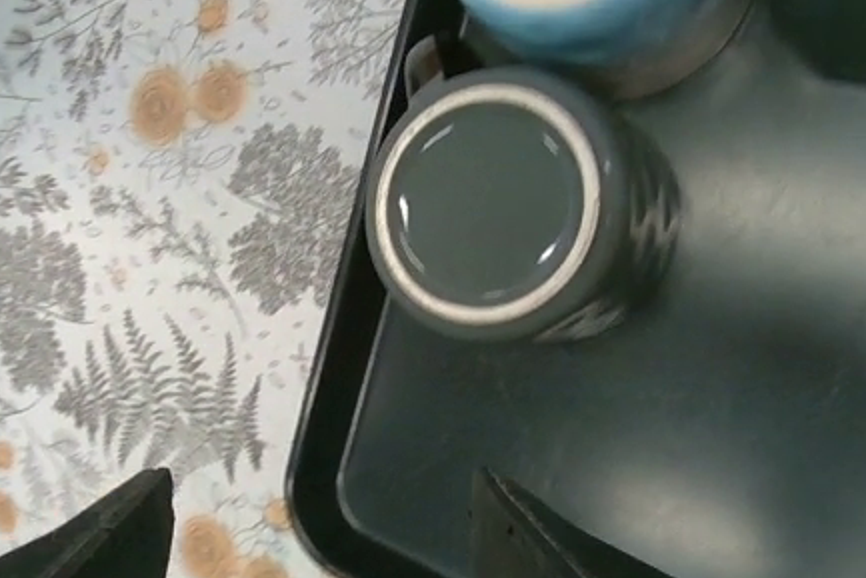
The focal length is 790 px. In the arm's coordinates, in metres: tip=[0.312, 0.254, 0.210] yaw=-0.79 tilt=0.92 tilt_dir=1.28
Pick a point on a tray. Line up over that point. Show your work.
Tray: pixel (647, 497)
Where the gripper would land: (585, 393)
Offset right in the image ≈ 0.024 m
Offset up in the image ≈ -0.039 m
Image right, in the arm's axes = (cos(yaw), sin(yaw)) = (cos(-0.79), sin(-0.79)) = (0.704, -0.710)
Image up, in the arm's axes = (-sin(yaw), cos(yaw)) = (0.710, 0.704)
Move = offset right · image right + offset up · image up = 0.024 · (0.704, -0.710) + (-0.039) · (0.710, 0.704) = (-0.011, -0.044) m
Target = tip + move = (0.312, 0.254) + (-0.011, -0.044) = (0.301, 0.210) m
Length of the move = √((-0.011)² + (-0.044)²) = 0.045 m
Lined up before moving (within 0.02 m)? 0.045 ≥ 0.02, so no
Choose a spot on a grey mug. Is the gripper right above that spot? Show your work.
Grey mug: pixel (521, 201)
Where the gripper would land: (585, 393)
Offset right in the image ≈ 0.002 m
Offset up in the image ≈ 0.064 m
Image right, in the arm's axes = (cos(yaw), sin(yaw)) = (cos(-0.79), sin(-0.79)) = (0.704, -0.710)
Image up, in the arm's axes = (-sin(yaw), cos(yaw)) = (0.710, 0.704)
Move = offset right · image right + offset up · image up = 0.002 · (0.704, -0.710) + 0.064 · (0.710, 0.704) = (0.047, 0.044) m
Target = tip + move = (0.312, 0.254) + (0.047, 0.044) = (0.359, 0.298) m
Length of the move = √(0.047² + 0.044²) = 0.064 m
Lined up (within 0.02 m)? 0.064 ≥ 0.02, so no
